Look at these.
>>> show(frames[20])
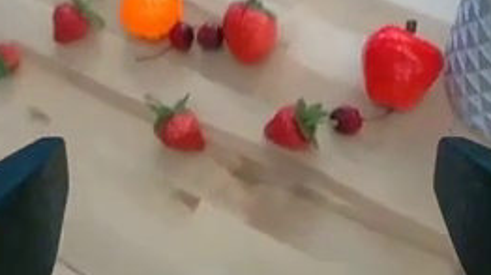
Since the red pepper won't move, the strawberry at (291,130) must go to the right in the image to meet it.
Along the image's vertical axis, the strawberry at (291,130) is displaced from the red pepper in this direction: down.
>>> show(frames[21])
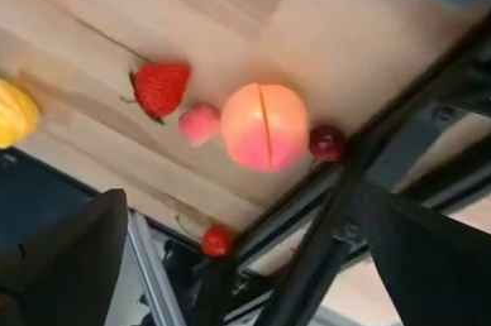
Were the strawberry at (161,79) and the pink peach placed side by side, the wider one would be the pink peach.
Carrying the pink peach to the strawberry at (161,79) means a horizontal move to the left in the frame.
